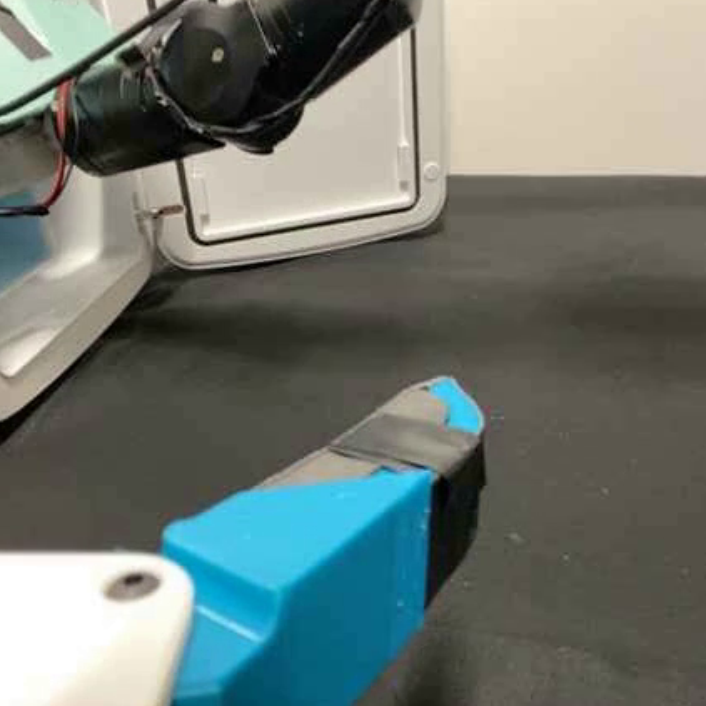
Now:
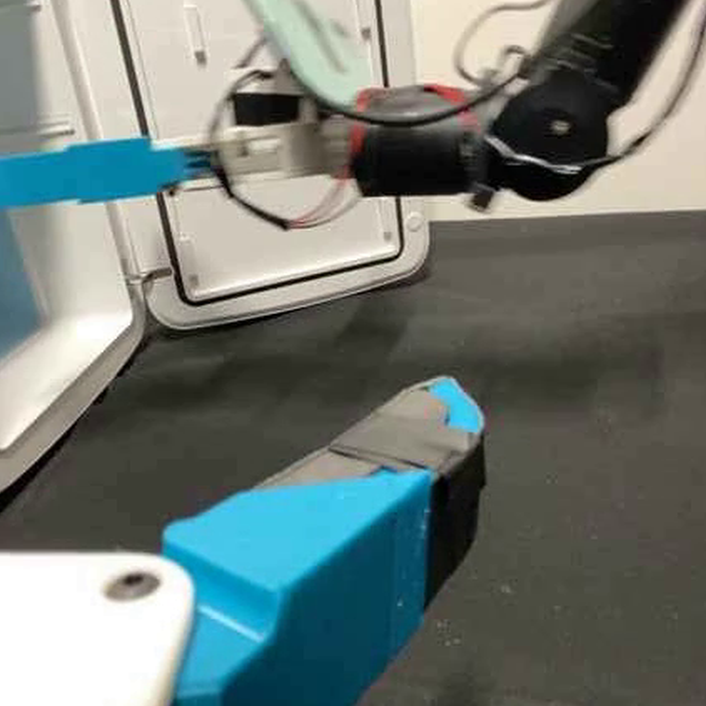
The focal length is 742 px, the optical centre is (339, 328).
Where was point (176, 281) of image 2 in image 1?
[186, 219]
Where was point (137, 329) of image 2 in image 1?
[146, 266]
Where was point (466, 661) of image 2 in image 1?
[477, 604]
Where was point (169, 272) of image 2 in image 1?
[180, 210]
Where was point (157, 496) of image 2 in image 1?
[167, 431]
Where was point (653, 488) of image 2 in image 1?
[665, 447]
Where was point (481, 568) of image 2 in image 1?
[492, 516]
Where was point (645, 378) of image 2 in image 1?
[659, 340]
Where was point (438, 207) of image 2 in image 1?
[451, 160]
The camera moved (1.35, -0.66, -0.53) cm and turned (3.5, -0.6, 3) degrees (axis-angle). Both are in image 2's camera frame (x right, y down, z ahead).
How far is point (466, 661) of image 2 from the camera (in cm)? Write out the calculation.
In image 1: (477, 604)
Lens distortion: small
Corrected for the turn = (477, 604) rotated by (-3.5, 0.6, -3) degrees = (504, 649)
Parallax in x = 504 - 466 = 38 px
Pixels from centre = 504 - 339 = 165 px
Depth = (focal length * move right - pixels from centre * move ahead) / parallax = (742 * 1.35 - 165 * (-0.53)) / 38 = (1001.7 - (-87.45)) / 38 = 1089.15 / 38 = 28.7 cm
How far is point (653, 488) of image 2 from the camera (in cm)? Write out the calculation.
In image 1: (665, 447)
Lens distortion: small
Corrected for the turn = (665, 447) rotated by (-3.5, 0.6, -3) degrees = (685, 477)
Parallax in x = 685 - 653 = 32 px
Pixels from centre = 685 - 339 = 346 px
Depth = (focal length * move right - pixels from centre * move ahead) / parallax = (742 * 1.35 - 346 * (-0.53)) / 32 = (1001.7 - (-183.38)) / 32 = 1185.08 / 32 = 37.0 cm
